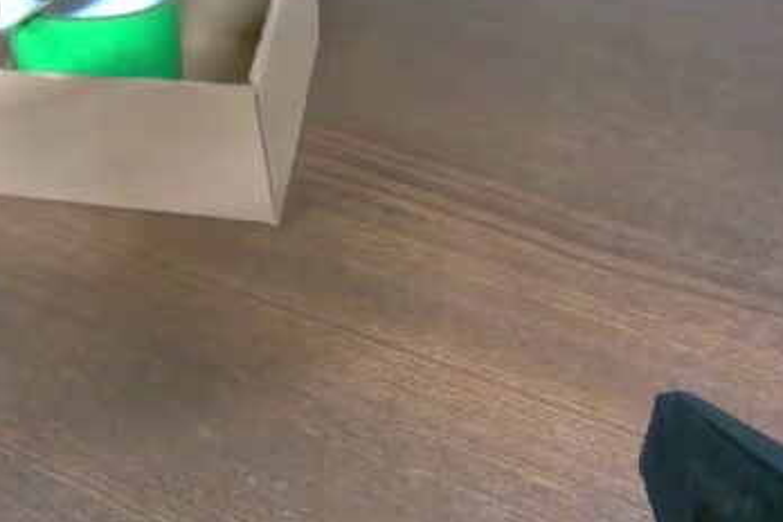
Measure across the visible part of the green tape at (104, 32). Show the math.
True size ≈ 7.5 cm
Edges: (19, 25), (178, 25)
Size in pixels = 178 − 19 = 159 px
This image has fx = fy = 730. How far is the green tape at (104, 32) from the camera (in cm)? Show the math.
Distance from the camera = focal length × true size ÷ size in pixels = 730 × 7.5 ÷ 159 = 34.4 cm
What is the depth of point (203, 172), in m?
0.329
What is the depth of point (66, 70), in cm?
34.9
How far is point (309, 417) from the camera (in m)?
0.304
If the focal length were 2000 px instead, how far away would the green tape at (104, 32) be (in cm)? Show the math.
Distance from the camera = focal length × true size ÷ size in pixels = 2000 × 7.5 ÷ 159 = 94.3 cm
